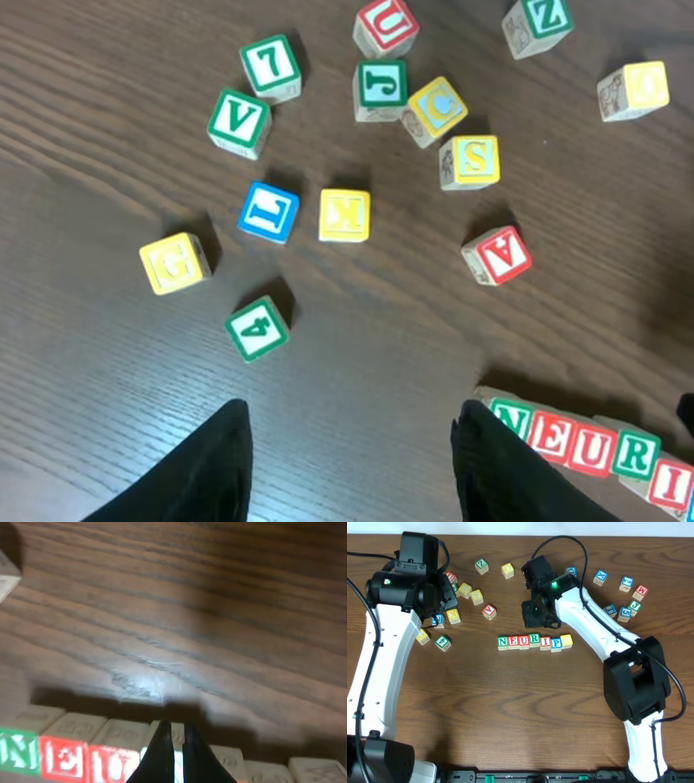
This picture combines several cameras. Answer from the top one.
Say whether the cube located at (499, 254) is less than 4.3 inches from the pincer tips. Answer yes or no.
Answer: No
